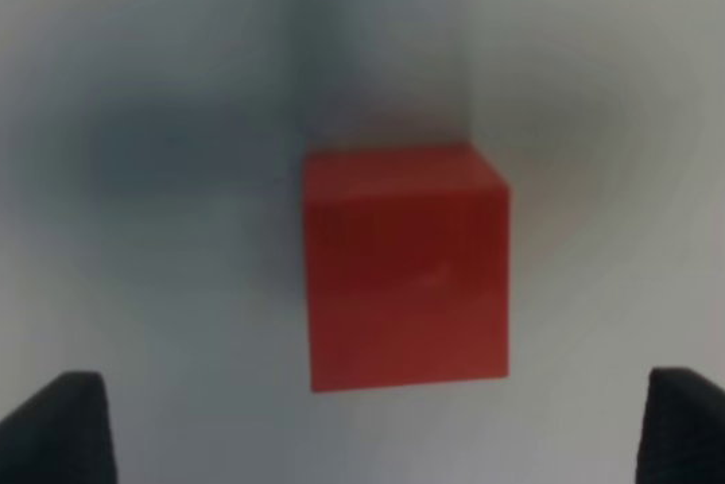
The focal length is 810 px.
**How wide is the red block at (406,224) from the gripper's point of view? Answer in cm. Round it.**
4 cm

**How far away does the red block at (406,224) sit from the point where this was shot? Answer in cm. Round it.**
15 cm

